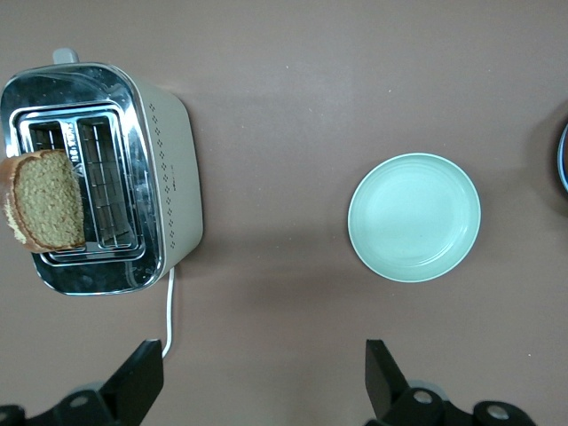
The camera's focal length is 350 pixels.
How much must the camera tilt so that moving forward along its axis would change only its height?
~10 degrees

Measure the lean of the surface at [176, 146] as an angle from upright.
~0 degrees

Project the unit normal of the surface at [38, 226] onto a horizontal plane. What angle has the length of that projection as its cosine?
~9 degrees

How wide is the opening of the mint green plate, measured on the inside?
~188 mm

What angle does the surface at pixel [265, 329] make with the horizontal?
~0 degrees

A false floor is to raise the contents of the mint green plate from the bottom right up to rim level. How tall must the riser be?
~17 mm

